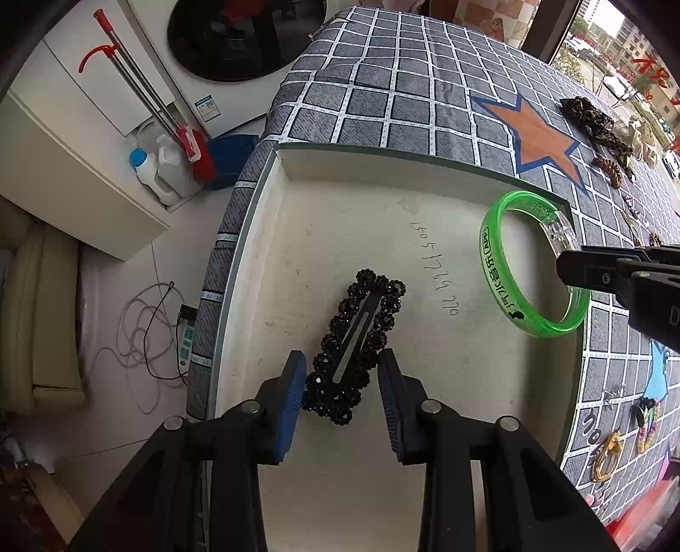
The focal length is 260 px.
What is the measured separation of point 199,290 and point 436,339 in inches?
31.19

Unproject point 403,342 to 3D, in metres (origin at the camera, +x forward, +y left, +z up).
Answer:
(0.147, -0.036, -0.031)

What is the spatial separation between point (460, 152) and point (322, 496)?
0.272 m

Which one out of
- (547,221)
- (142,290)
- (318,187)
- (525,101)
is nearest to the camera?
(547,221)

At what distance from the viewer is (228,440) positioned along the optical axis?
6.0 cm

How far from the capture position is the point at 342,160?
0.502 feet

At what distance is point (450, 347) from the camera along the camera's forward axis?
0.145 meters

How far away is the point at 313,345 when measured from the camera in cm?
15.0

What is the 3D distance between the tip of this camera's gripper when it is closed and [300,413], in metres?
0.047

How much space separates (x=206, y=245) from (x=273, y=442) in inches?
33.90

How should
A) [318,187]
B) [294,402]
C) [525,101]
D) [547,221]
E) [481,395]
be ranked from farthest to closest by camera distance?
[525,101]
[318,187]
[481,395]
[547,221]
[294,402]

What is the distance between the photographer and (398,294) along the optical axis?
0.134 meters

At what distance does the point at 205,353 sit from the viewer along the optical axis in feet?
0.496

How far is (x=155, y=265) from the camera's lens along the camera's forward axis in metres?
0.782

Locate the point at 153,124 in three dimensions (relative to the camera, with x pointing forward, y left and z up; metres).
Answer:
(0.614, 0.680, 0.598)

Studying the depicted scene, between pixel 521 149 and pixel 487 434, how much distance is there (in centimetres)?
24.7

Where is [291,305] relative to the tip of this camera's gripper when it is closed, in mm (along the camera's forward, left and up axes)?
(26, 31, 25)

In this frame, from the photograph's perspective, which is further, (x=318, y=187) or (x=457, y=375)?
(x=318, y=187)

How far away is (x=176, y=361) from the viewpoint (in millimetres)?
704

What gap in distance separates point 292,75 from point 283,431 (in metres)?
0.309

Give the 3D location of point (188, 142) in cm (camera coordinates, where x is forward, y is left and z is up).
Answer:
(60.4, 47.0, 45.2)

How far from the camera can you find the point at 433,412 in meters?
0.072

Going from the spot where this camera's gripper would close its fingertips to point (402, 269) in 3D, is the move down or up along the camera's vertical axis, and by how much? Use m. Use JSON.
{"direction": "up", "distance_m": 0.047}

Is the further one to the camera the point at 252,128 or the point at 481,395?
the point at 252,128

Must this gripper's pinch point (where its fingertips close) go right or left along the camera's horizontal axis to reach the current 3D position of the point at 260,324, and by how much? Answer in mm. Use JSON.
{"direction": "left", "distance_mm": 50}

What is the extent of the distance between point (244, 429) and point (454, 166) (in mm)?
173

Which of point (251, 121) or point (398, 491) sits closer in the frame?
point (398, 491)
